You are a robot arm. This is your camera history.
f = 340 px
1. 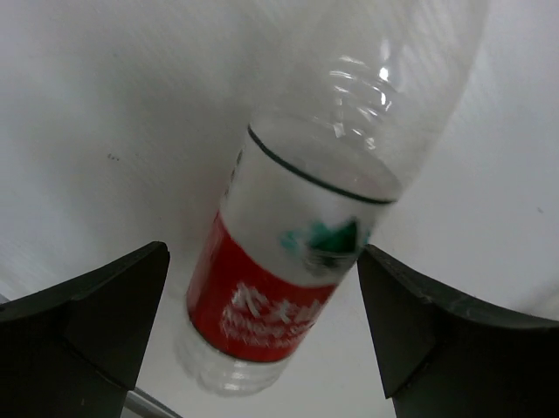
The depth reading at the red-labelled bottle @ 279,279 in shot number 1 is 0.125 metres.
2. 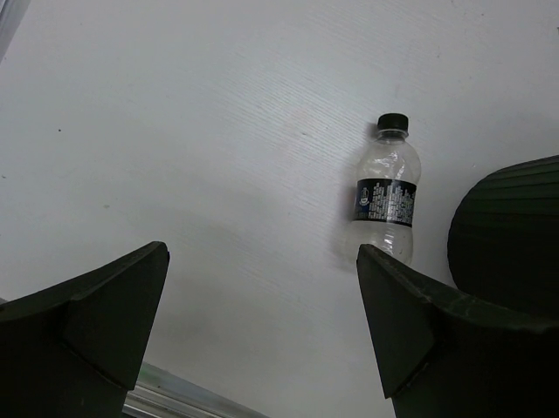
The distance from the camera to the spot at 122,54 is 0.343 metres.
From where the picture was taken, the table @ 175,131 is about 0.351 metres away.
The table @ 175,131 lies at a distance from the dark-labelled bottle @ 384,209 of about 0.221 metres.
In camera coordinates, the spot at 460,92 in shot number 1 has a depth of 0.150 metres.
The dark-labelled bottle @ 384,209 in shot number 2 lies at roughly 0.312 metres from the camera.
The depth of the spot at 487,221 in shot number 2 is 0.315 metres.
